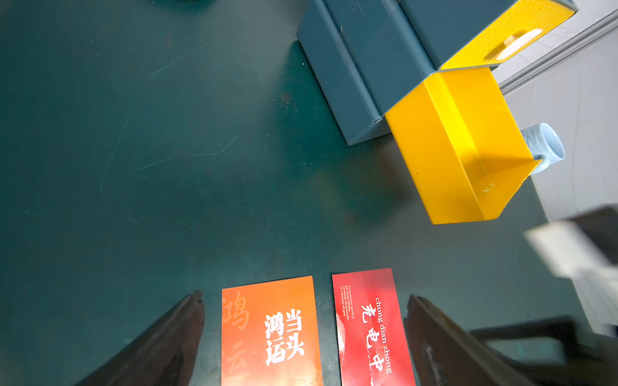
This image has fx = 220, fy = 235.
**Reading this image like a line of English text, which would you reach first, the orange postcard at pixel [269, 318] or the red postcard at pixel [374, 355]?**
The orange postcard.

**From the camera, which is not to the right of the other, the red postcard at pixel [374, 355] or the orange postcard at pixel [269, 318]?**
The orange postcard.

